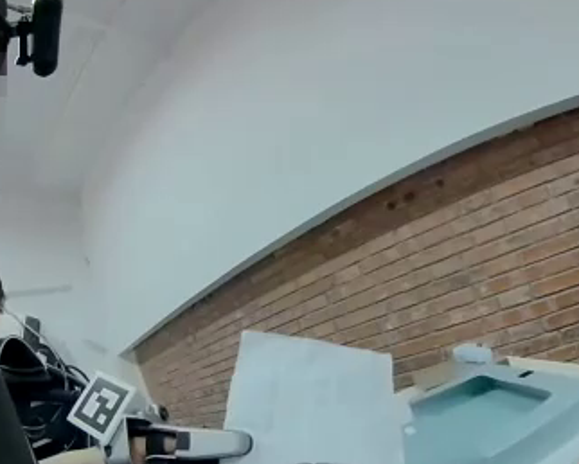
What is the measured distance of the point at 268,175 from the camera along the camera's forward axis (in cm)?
115.3

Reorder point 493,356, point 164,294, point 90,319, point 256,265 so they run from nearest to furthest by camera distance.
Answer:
point 493,356, point 256,265, point 164,294, point 90,319

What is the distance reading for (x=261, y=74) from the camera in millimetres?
1260

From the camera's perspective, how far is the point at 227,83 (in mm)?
1382

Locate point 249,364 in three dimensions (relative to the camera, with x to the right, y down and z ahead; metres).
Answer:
(-0.049, 0.145, 0.279)

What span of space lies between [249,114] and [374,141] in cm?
61.6

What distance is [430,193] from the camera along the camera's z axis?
0.917 metres

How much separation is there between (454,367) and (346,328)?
0.479 metres

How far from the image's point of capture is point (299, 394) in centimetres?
25.5

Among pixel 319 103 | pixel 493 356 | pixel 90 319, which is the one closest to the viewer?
pixel 493 356

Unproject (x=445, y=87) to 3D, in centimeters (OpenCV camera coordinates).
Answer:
(48.2, -50.4, 81.7)

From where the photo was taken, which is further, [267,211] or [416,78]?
[267,211]

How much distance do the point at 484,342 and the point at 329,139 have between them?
35.48 inches

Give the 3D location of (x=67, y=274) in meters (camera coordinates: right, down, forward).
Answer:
(-1.919, 0.232, 2.040)

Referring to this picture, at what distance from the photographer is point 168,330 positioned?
5.578 ft

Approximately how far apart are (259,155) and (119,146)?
1.481 meters

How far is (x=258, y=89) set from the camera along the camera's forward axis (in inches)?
49.51

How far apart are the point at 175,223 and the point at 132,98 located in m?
1.249

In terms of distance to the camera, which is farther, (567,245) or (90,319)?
(90,319)

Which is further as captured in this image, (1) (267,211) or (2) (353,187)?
(1) (267,211)

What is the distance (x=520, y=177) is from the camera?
29.61 inches

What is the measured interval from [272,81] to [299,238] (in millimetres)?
705

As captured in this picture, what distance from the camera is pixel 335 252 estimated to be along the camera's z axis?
3.573ft
